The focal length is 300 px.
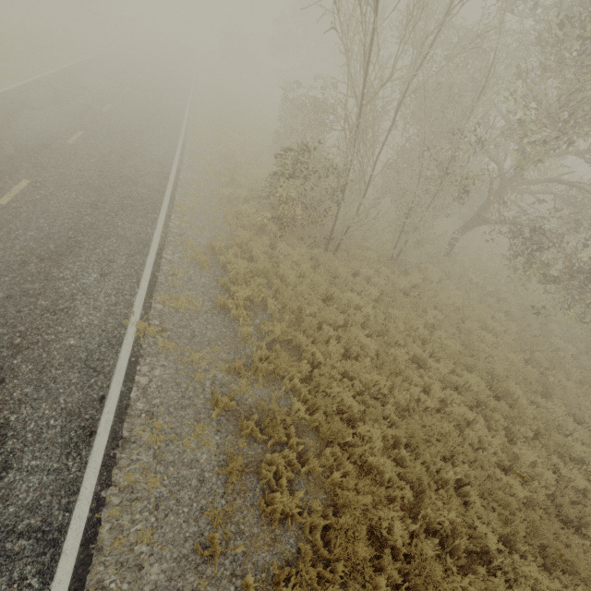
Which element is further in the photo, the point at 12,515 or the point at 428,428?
the point at 428,428

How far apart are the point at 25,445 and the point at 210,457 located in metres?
2.60

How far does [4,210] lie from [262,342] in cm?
725

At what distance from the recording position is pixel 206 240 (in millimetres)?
9766

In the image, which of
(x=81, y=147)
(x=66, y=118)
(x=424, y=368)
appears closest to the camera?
(x=424, y=368)

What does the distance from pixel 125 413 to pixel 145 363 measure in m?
1.05

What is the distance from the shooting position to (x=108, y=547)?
384cm

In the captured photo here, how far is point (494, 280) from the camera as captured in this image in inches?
598

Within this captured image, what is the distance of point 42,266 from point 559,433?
46.6 feet

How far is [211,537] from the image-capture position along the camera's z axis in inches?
163

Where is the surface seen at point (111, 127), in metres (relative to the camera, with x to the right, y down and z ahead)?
(-8.32, -7.57, 13.35)

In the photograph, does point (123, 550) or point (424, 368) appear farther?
point (424, 368)

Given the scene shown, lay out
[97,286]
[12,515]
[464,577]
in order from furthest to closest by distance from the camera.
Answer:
[97,286] → [464,577] → [12,515]

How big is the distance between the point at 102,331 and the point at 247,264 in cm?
419

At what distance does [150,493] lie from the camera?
4422 mm

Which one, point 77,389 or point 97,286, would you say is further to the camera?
point 97,286

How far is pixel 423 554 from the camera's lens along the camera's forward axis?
16.5 ft

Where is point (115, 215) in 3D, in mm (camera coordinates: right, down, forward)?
(-5333, -2372, 8773)

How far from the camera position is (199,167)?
1400 cm

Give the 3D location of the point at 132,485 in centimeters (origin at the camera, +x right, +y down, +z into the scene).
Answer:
(-243, 283, 441)

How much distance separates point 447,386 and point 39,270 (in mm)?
10563

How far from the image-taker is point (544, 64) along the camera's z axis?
27.0 feet

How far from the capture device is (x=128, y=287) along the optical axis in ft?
22.9
